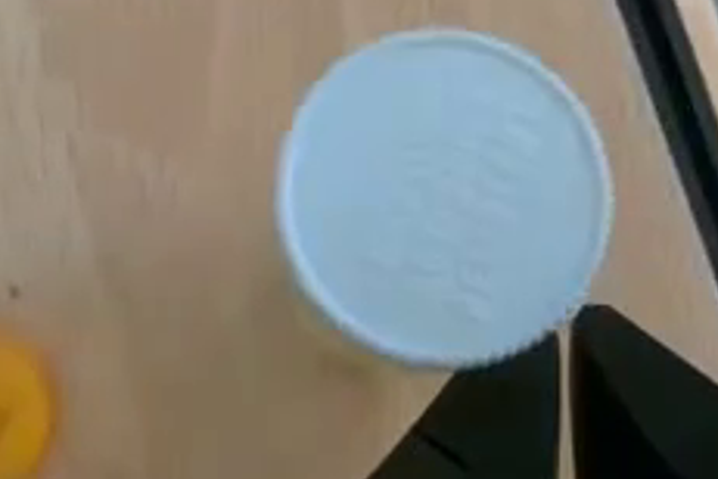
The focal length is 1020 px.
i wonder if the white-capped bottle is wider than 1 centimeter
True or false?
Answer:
true
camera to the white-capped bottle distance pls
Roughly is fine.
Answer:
8 centimeters
